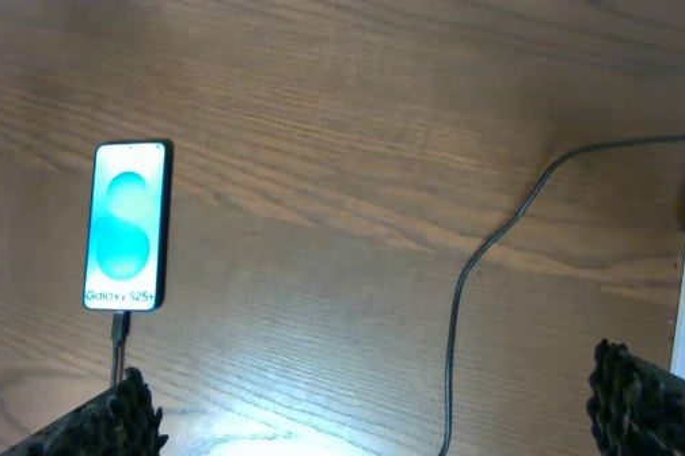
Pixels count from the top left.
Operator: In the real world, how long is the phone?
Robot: It comes to about 157 millimetres.
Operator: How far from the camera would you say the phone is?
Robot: The phone sits about 410 millimetres away.
